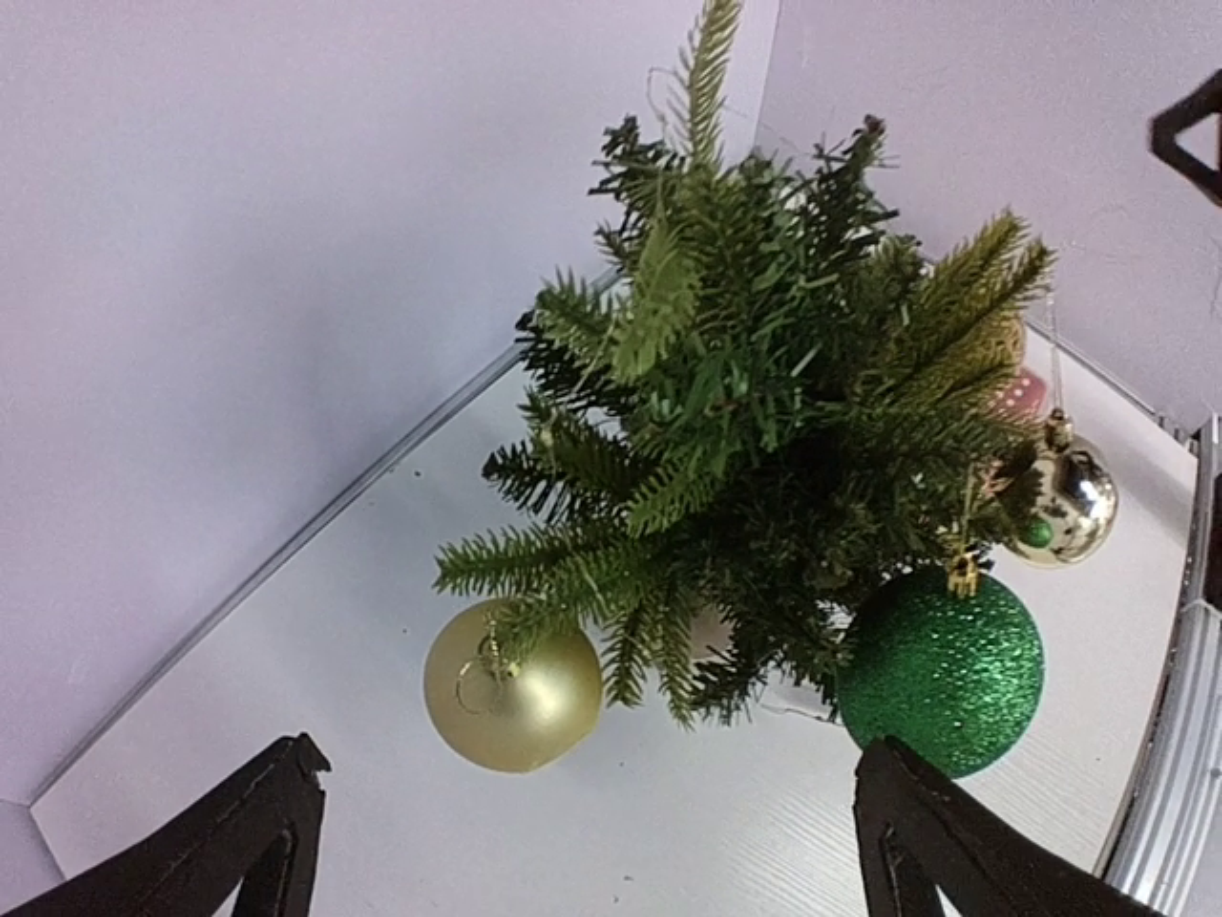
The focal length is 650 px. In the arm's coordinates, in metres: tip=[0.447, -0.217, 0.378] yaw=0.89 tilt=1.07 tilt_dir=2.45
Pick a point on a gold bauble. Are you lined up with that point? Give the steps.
Gold bauble: pixel (510, 717)
Spot straight below the gripper: (581, 842)
Error right in the image ~ -0.022 m
Error up in the image ~ 0.029 m
Image right, in the arm's axes = (cos(yaw), sin(yaw)) = (cos(0.89), sin(0.89)) = (0.629, 0.777)
Image up, in the arm's axes = (-sin(yaw), cos(yaw)) = (-0.777, 0.629)
Move = error right * image right + error up * image up = -0.022 * (0.629, 0.777) + 0.029 * (-0.777, 0.629) = (-0.036, 0.001) m
New position = tip + move = (0.447, -0.217) + (-0.036, 0.001) = (0.411, -0.216) m
Length of the move = sqrt((-0.036)**2 + 0.001**2) = 0.036 m
Lined up (within 0.02 m)? 0.036 >= 0.02, so no
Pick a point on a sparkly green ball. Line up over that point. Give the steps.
Sparkly green ball: pixel (944, 673)
Spot straight below the gripper: (581, 842)
Error right in the image ~ 0.108 m
Error up in the image ~ 0.032 m
Image right, in the arm's axes = (cos(yaw), sin(yaw)) = (cos(0.89), sin(0.89)) = (0.629, 0.777)
Image up, in the arm's axes = (-sin(yaw), cos(yaw)) = (-0.777, 0.629)
Move = error right * image right + error up * image up = 0.108 * (0.629, 0.777) + 0.032 * (-0.777, 0.629) = (0.043, 0.104) m
New position = tip + move = (0.447, -0.217) + (0.043, 0.104) = (0.490, -0.113) m
Length of the move = sqrt(0.043**2 + 0.104**2) = 0.113 m
Already lined up (within 0.02 m)? 0.113 >= 0.02, so no
